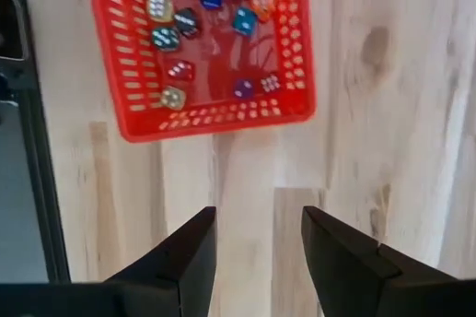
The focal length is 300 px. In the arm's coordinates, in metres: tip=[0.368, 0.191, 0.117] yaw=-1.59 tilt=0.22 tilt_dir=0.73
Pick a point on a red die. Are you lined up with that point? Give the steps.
Red die: pixel (179, 68)
Spot straight below the gripper: (273, 157)
Offset right in the image ≈ -0.066 m
Offset up in the image ≈ 0.064 m
Image right, in the arm's axes = (cos(yaw), sin(yaw)) = (cos(-1.59), sin(-1.59)) = (-0.019, -1.000)
Image up, in the arm's axes = (-sin(yaw), cos(yaw)) = (1.000, -0.019)
Move = offset right · image right + offset up · image up = -0.066 · (-0.019, -1.000) + 0.064 · (1.000, -0.019) = (0.065, 0.065) m
Target = tip + move = (0.368, 0.191) + (0.065, 0.065) = (0.433, 0.256) m
Length of the move = √(0.065² + 0.065²) = 0.092 m
Lined up (within 0.02 m)? 0.092 ≥ 0.02, so no
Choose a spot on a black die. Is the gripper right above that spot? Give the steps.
Black die: pixel (187, 22)
Spot straight below the gripper: (273, 157)
Offset right in the image ≈ -0.059 m
Offset up in the image ≈ 0.093 m
Image right, in the arm's axes = (cos(yaw), sin(yaw)) = (cos(-1.59), sin(-1.59)) = (-0.019, -1.000)
Image up, in the arm's axes = (-sin(yaw), cos(yaw)) = (1.000, -0.019)
Move = offset right · image right + offset up · image up = -0.059 · (-0.019, -1.000) + 0.093 · (1.000, -0.019) = (0.094, 0.057) m
Target = tip + move = (0.368, 0.191) + (0.094, 0.057) = (0.462, 0.248) m
Length of the move = √(0.094² + 0.057²) = 0.110 m
Lined up (within 0.02 m)? 0.110 ≥ 0.02, so no
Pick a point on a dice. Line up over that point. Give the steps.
Dice: pixel (172, 100)
Spot straight below the gripper: (273, 157)
Offset right in the image ≈ -0.071 m
Offset up in the image ≈ 0.043 m
Image right, in the arm's axes = (cos(yaw), sin(yaw)) = (cos(-1.59), sin(-1.59)) = (-0.019, -1.000)
Image up, in the arm's axes = (-sin(yaw), cos(yaw)) = (1.000, -0.019)
Move = offset right · image right + offset up · image up = -0.071 · (-0.019, -1.000) + 0.043 · (1.000, -0.019) = (0.044, 0.070) m
Target = tip + move = (0.368, 0.191) + (0.044, 0.070) = (0.412, 0.261) m
Length of the move = √(0.044² + 0.070²) = 0.083 m
Lined up already (within 0.02 m)? 0.083 ≥ 0.02, so no
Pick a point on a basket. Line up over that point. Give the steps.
Basket: pixel (230, 56)
Spot straight below the gripper: (273, 157)
Offset right in the image ≈ -0.031 m
Offset up in the image ≈ 0.073 m
Image right, in the arm's axes = (cos(yaw), sin(yaw)) = (cos(-1.59), sin(-1.59)) = (-0.019, -1.000)
Image up, in the arm's axes = (-sin(yaw), cos(yaw)) = (1.000, -0.019)
Move = offset right · image right + offset up · image up = -0.031 · (-0.019, -1.000) + 0.073 · (1.000, -0.019) = (0.074, 0.030) m
Target = tip + move = (0.368, 0.191) + (0.074, 0.030) = (0.442, 0.221) m
Length of the move = √(0.074² + 0.030²) = 0.080 m
Lined up already (within 0.02 m)? 0.080 ≥ 0.02, so no
